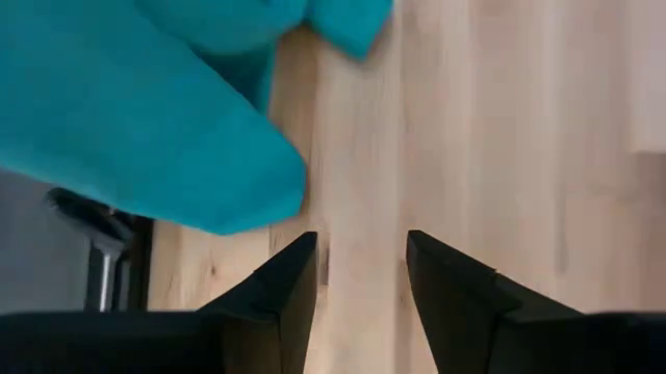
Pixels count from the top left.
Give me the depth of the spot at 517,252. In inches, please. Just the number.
7.7
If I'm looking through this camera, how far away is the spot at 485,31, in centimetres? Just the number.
21.8
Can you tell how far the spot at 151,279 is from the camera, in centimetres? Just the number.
25.6
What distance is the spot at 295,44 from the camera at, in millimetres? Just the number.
246
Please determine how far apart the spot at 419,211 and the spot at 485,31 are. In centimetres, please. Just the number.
12.5
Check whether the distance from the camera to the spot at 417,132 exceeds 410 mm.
nope
